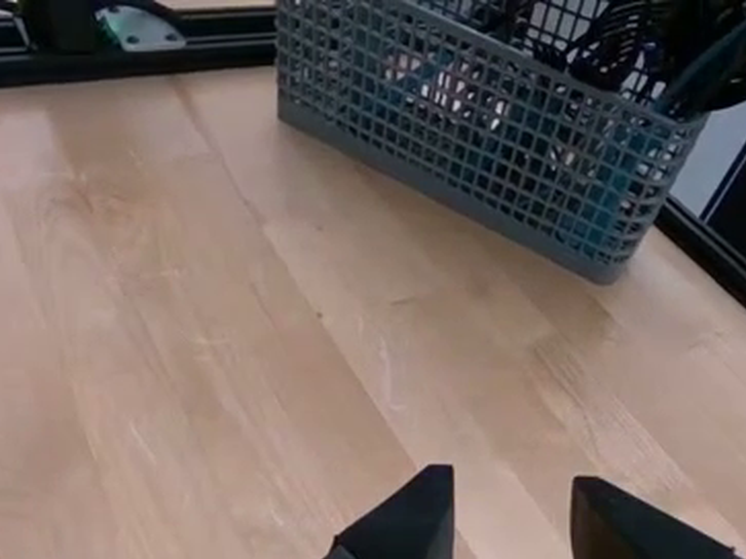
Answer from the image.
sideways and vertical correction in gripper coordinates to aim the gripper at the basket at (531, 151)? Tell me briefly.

Move the gripper 39 mm right and 39 mm up.

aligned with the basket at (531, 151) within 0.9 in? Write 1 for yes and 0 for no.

0

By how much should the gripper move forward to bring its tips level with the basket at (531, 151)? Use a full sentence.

Only counting the approach direction, the basket at (531, 151) is forward of the fingertip plane by 375 mm.

